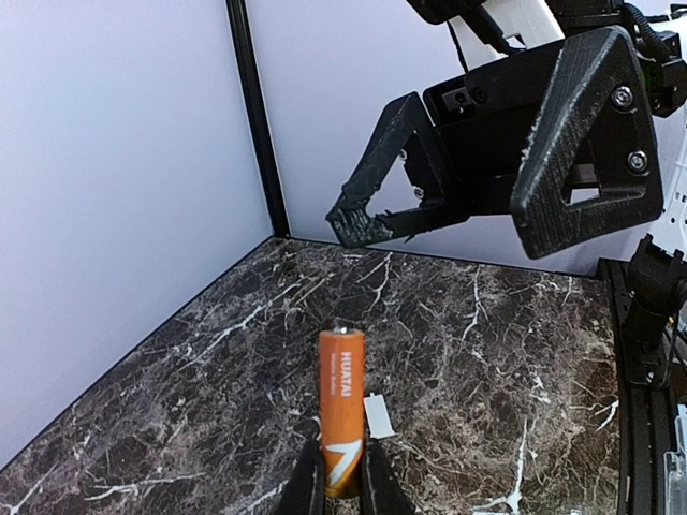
> Now determine: pixel column 538, row 137 or pixel column 498, row 185, which is farther from the camera?
pixel column 498, row 185
> depth from camera for pixel column 126, row 326
In inches, please. No need to be exact. Leave out the unit.
23
> how far away is pixel column 446, row 131 from the camera in this shot
In inches, please. No need to be exact. Leave out the unit.
6
> Quick one: pixel column 287, row 466 or pixel column 409, row 164, which is farther out from the camera?
pixel column 287, row 466
